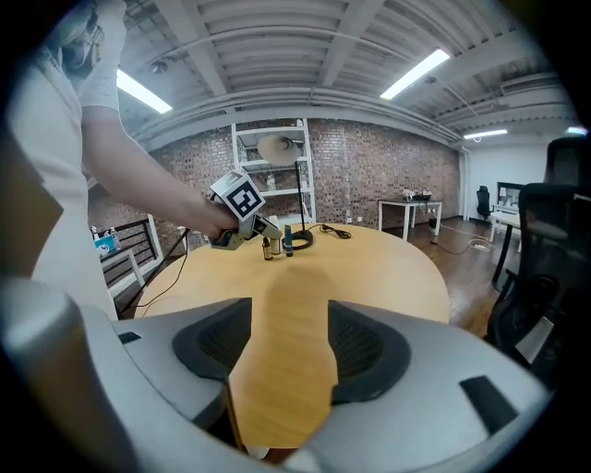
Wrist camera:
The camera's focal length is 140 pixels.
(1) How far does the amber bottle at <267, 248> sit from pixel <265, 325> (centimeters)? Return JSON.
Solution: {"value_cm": 27.3}
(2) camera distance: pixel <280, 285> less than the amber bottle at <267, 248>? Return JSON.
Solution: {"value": true}
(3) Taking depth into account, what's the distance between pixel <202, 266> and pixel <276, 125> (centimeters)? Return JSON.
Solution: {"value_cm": 265.5}
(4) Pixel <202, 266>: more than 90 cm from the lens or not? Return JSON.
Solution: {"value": false}
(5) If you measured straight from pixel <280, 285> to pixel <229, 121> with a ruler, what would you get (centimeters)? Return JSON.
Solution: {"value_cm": 295.4}
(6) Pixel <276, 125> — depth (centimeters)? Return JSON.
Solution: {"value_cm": 214.9}
